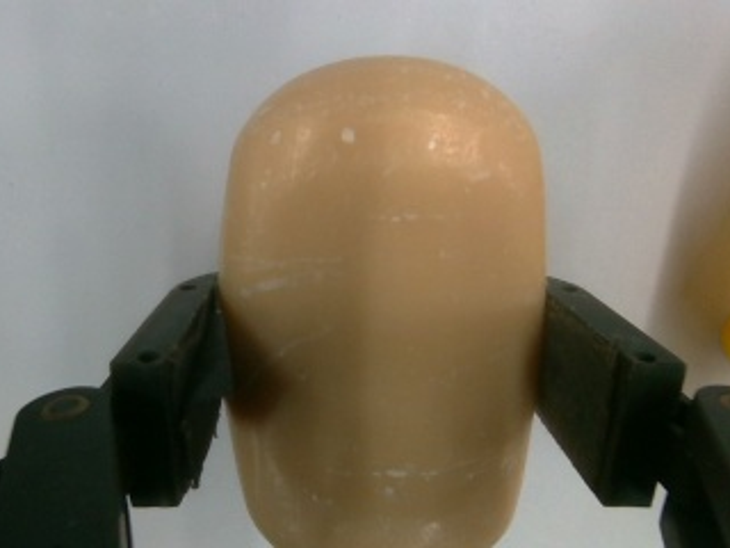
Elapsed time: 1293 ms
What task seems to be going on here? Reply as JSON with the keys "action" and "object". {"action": "grasping or holding", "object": "tan rounded object"}
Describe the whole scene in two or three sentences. A smooth tan object with rounded ends and some pale scuff marks fills the middle of the view, with a dark gripper finger on each side of it. The background is a plain, pale grey-white surface. Part of something yellow shows at the right edge.
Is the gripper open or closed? Closed around an object
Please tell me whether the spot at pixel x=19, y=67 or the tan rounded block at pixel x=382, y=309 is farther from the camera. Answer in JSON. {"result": "spot at pixel x=19, y=67"}
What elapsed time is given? 1293 ms
